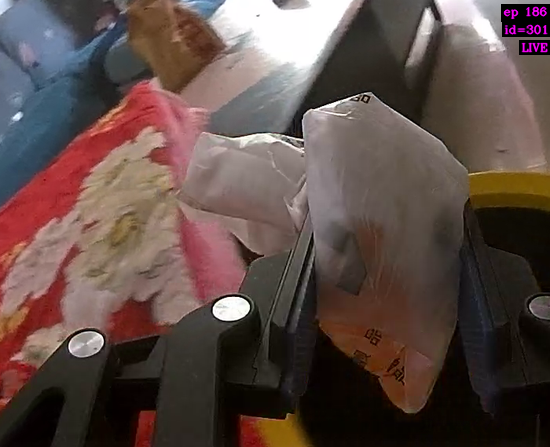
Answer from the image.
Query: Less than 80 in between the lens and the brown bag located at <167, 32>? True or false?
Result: True.
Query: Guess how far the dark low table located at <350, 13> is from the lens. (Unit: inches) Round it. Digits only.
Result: 37
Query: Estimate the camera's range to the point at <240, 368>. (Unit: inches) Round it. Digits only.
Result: 3
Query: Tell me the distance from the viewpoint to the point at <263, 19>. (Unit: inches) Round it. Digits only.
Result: 46
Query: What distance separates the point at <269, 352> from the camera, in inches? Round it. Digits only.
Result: 3
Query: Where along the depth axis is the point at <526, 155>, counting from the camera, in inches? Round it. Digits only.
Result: 38
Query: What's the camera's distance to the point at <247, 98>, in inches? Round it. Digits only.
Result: 34
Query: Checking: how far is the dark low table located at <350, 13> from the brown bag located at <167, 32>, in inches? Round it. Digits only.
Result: 17
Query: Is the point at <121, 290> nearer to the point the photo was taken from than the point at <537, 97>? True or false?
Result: True.
